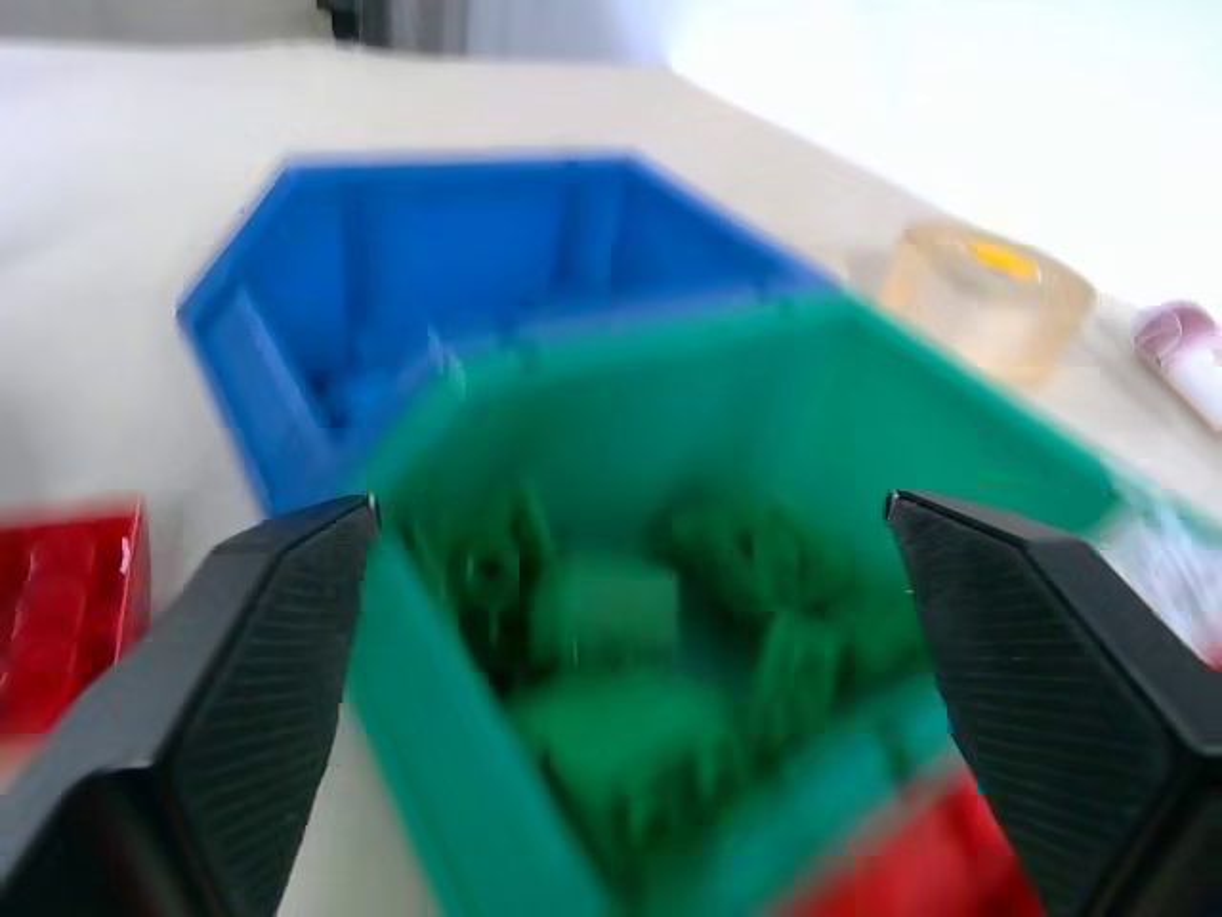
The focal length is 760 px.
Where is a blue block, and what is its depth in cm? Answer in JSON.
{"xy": [367, 276], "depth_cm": 27.5}
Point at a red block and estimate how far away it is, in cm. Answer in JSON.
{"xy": [73, 572], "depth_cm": 17.3}
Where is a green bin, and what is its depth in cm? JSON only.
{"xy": [812, 402], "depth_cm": 25.3}
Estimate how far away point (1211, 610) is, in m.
0.168
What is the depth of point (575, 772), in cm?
13.1
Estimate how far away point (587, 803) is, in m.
0.126
